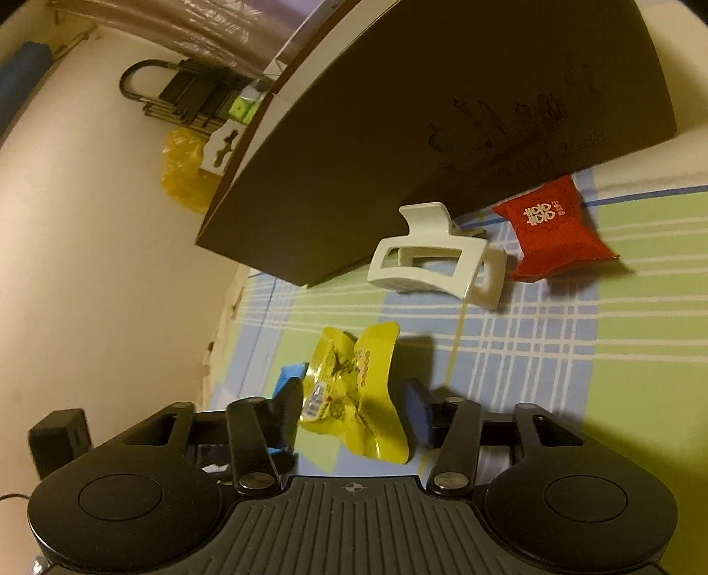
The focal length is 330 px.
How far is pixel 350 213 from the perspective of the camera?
8.17 inches

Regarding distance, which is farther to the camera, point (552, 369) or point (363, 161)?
point (363, 161)

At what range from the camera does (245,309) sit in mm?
482

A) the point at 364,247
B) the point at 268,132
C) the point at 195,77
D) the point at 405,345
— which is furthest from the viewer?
the point at 195,77

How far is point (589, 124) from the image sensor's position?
105mm

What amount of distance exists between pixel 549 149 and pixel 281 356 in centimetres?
29.7

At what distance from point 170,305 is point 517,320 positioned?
173.2 centimetres

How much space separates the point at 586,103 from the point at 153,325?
179.8 centimetres

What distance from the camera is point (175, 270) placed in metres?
1.545

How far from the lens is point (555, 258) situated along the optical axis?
11.9 centimetres

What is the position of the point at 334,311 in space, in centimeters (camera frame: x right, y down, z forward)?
(-1.7, 0.4, 28.4)

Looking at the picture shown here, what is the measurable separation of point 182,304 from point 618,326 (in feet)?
5.864

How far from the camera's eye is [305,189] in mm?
190

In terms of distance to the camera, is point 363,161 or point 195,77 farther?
point 195,77

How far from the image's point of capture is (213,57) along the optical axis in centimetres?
142.0

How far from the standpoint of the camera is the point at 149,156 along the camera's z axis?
1.404m

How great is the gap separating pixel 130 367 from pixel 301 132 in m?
1.719

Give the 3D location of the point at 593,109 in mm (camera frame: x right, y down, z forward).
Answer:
(104, -86, 97)

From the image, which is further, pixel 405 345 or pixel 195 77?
pixel 195 77

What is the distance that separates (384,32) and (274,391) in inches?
12.29

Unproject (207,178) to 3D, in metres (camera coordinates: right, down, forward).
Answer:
(-0.699, -0.609, 1.385)

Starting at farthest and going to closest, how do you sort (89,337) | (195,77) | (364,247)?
(195,77) → (89,337) → (364,247)

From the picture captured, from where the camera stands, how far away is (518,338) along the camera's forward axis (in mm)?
144
